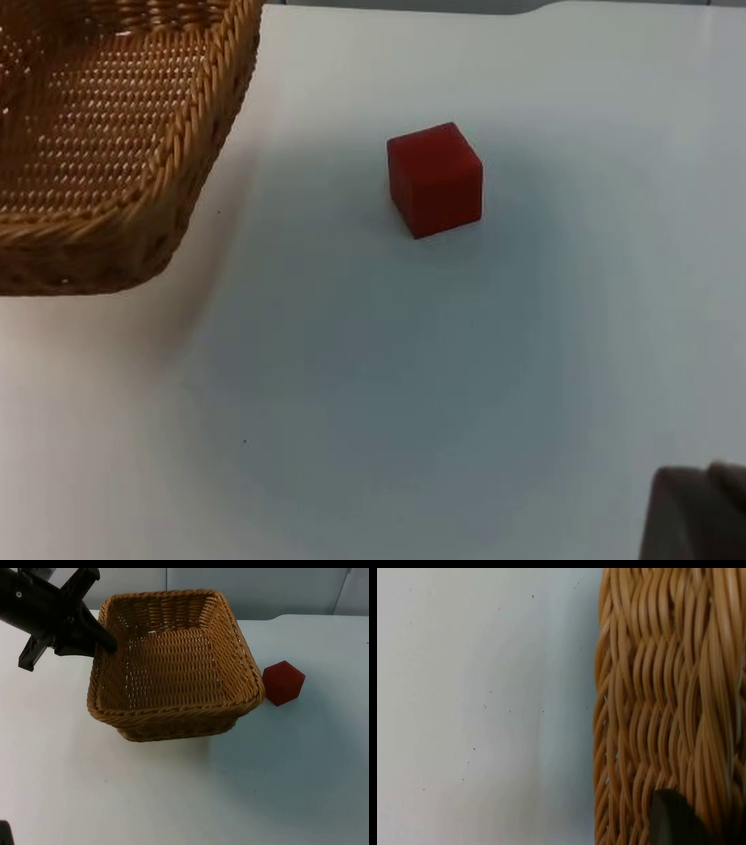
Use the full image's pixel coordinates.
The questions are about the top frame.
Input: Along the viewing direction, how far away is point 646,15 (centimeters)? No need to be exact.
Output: The depth is 73 centimeters.
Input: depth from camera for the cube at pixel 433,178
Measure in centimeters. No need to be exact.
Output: I'd estimate 53 centimeters.
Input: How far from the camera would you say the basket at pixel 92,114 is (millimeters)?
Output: Estimated at 544 millimeters.
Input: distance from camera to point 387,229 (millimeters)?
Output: Roughly 568 millimeters.
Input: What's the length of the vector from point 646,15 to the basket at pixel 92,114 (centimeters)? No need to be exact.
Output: 47 centimeters or so.
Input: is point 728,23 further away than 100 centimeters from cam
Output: No.
